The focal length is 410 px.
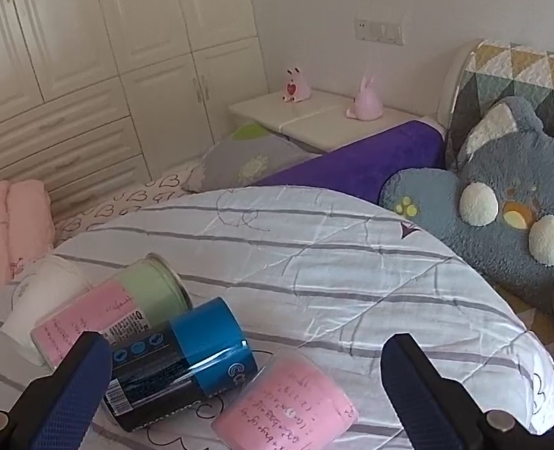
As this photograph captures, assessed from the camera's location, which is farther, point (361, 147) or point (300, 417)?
point (361, 147)

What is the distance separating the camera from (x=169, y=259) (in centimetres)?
45.1

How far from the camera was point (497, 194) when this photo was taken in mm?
742

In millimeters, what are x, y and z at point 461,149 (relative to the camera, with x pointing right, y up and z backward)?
(431, 174, -874)

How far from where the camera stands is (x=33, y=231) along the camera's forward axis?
3.630ft

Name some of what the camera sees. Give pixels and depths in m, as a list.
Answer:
- pink cup (284, 416): 0.211 m
- blue can (179, 367): 0.254 m

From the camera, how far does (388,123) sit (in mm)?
1347

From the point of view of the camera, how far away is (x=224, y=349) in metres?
0.263

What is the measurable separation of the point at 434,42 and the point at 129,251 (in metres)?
1.167

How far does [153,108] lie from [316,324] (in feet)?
6.309

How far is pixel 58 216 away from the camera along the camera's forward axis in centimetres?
191.9

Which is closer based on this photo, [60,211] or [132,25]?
[132,25]

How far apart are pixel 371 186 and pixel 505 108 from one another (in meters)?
0.359

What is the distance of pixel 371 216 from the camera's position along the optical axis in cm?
46.1

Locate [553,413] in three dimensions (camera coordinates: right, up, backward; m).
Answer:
(0.273, -0.179, -0.300)

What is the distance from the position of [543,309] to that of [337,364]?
0.593 meters

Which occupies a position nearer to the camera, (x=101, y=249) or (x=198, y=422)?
(x=198, y=422)

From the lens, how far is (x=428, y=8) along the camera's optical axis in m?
1.125
